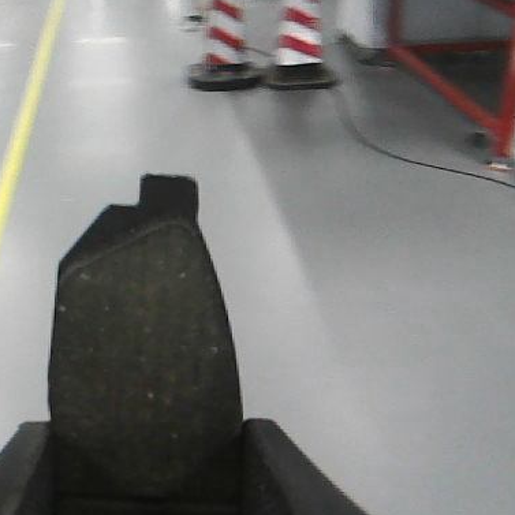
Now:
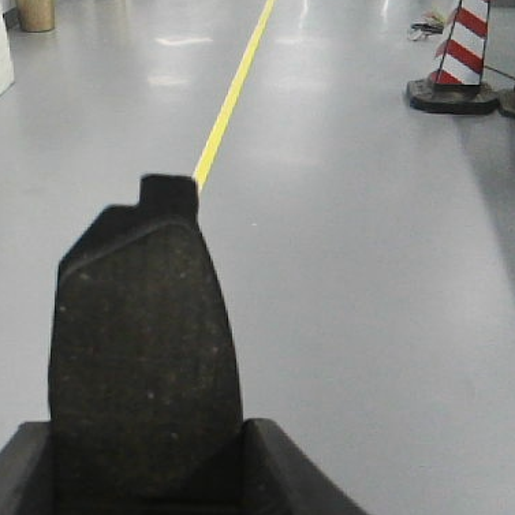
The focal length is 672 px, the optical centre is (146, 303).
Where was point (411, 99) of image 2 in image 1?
[189, 80]
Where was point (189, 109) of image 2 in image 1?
out of view
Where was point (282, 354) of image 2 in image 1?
hidden
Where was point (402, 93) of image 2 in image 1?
[181, 76]
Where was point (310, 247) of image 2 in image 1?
hidden
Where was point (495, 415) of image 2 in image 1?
[275, 320]
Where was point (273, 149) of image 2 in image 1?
[77, 135]
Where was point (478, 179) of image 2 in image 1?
[251, 142]
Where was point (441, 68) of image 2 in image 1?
[210, 51]
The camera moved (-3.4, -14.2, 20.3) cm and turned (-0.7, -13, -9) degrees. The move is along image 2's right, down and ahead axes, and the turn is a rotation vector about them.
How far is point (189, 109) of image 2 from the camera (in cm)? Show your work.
Match in image 1: out of view, so can't triangulate
Depth by eye ~ 327.6 cm
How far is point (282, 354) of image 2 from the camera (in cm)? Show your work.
Match in image 1: hidden, so can't triangulate
Depth by eye ~ 173.1 cm
